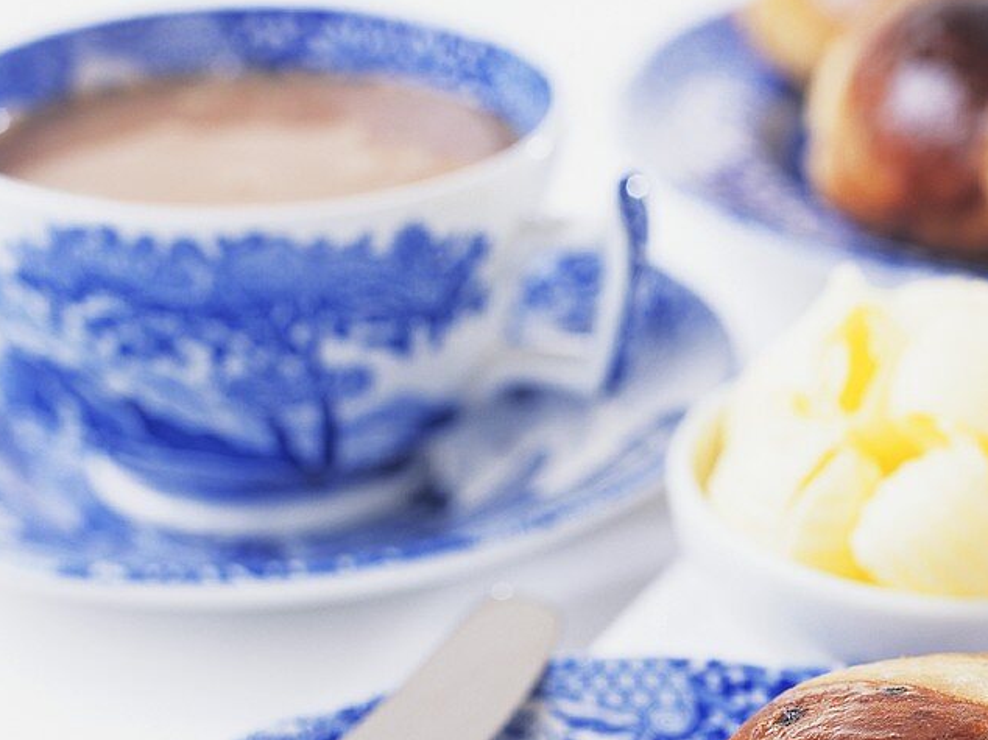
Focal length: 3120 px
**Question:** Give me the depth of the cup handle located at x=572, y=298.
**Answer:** 57.6cm.

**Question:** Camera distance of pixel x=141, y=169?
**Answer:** 51.3cm.

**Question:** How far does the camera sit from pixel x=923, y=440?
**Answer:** 45.2cm.

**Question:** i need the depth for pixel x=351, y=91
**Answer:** 54.4cm.

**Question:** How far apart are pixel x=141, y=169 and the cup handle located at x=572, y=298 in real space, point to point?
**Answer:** 9.4cm.

